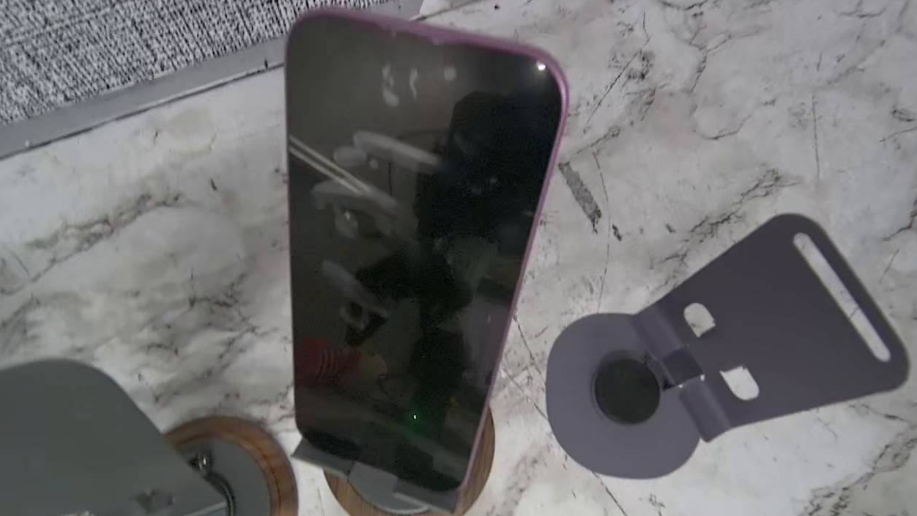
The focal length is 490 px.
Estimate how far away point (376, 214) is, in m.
0.137
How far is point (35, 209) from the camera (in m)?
0.315
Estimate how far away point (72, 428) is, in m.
0.150
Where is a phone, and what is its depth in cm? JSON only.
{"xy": [426, 113], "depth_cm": 11.9}
